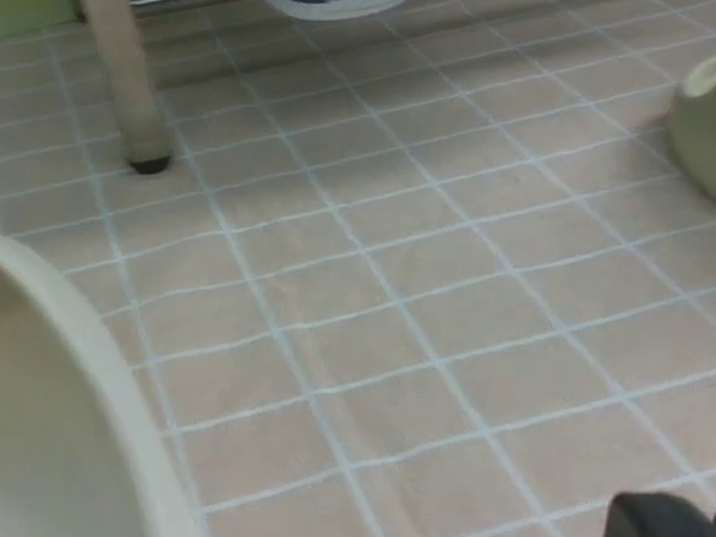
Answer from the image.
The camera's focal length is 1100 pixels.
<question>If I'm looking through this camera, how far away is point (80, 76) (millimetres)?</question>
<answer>632 mm, roughly.</answer>
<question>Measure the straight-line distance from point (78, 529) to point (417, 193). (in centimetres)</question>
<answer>I get 23.5 cm.</answer>
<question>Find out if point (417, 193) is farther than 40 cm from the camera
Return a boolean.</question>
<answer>true</answer>
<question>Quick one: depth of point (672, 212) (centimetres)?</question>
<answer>The depth is 46.0 cm.</answer>
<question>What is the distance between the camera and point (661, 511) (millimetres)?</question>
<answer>Around 110 mm.</answer>
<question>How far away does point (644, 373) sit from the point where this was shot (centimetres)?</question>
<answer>It's about 37.7 cm away.</answer>
